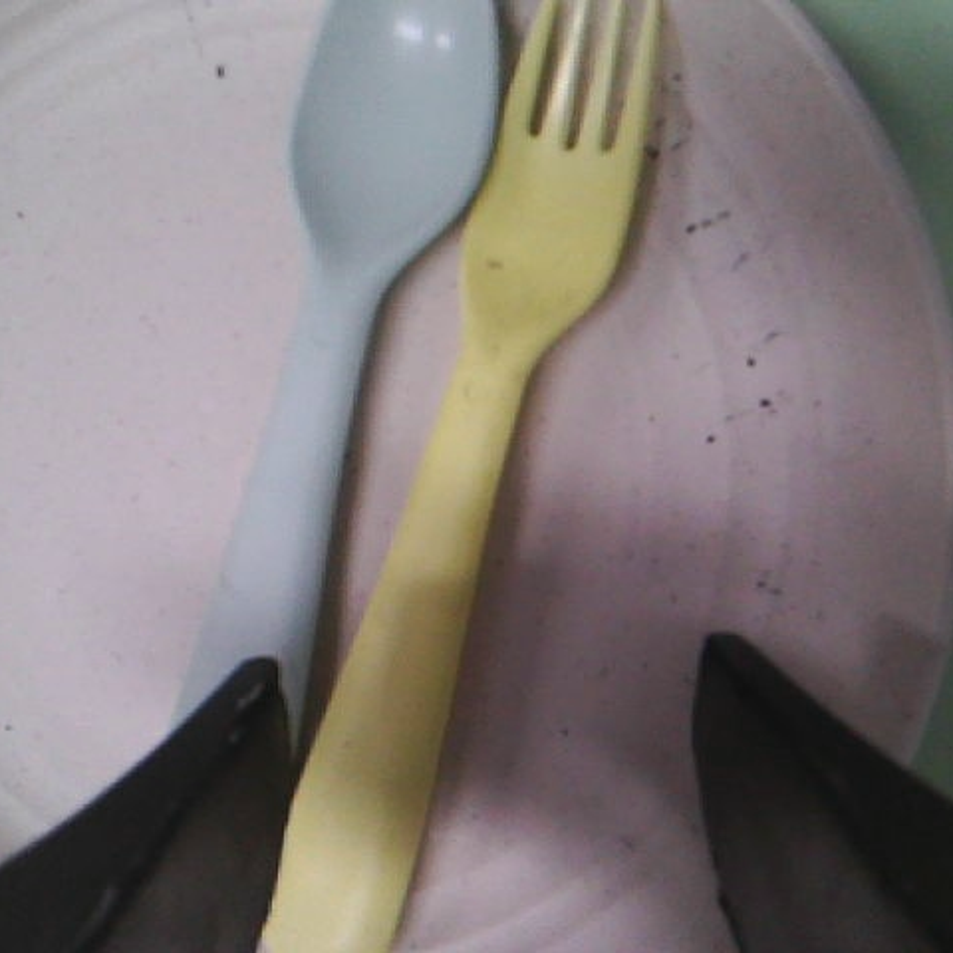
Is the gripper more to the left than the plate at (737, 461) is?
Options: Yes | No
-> Yes
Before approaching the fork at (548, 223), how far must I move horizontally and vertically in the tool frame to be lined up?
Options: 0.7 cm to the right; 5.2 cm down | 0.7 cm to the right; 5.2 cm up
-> 0.7 cm to the right; 5.2 cm up
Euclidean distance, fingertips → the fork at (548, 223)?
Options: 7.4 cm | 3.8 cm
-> 7.4 cm
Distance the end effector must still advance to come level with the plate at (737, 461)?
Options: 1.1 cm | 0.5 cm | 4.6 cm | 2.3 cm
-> 4.6 cm
